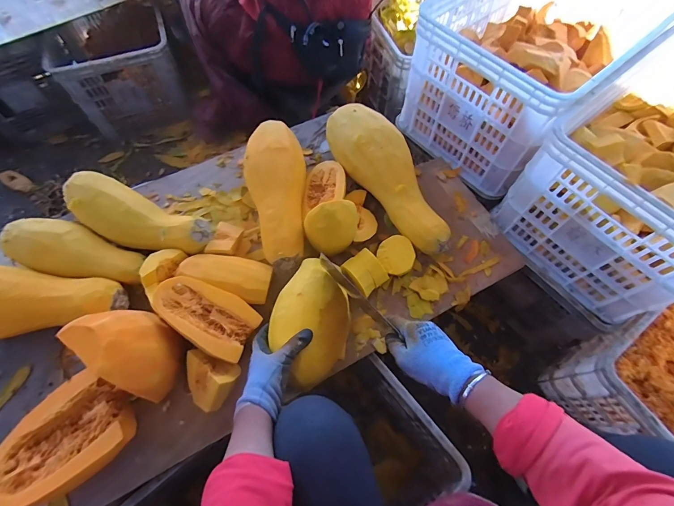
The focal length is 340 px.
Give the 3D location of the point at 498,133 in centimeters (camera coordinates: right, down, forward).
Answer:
(33.3, -24.6, 69.6)

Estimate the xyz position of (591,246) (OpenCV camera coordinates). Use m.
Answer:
(0.479, -0.012, 0.636)

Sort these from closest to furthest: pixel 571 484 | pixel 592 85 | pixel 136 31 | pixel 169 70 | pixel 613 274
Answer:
pixel 571 484
pixel 592 85
pixel 613 274
pixel 169 70
pixel 136 31

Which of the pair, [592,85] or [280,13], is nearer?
[592,85]

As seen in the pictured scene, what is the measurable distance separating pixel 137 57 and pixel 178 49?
0.23 m

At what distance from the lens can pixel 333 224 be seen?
60.8 centimetres

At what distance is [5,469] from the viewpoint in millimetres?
492

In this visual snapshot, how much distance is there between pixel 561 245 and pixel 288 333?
563 mm

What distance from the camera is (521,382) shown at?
0.89 metres

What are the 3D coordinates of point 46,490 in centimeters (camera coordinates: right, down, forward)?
(-40.0, 32.7, 46.6)

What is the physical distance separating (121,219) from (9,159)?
863 millimetres

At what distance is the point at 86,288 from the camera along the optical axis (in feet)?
1.97

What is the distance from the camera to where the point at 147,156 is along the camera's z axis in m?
1.16

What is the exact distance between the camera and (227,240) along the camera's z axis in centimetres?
69.7

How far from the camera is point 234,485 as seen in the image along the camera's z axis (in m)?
0.35

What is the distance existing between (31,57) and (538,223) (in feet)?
4.92

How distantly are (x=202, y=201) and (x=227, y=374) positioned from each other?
1.319 ft

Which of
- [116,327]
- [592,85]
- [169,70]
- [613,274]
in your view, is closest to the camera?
[116,327]

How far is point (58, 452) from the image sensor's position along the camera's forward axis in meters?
0.51

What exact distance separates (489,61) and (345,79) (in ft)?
1.51

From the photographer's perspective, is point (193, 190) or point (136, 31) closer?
point (193, 190)

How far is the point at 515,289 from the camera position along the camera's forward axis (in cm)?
86.8

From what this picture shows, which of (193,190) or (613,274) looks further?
(193,190)
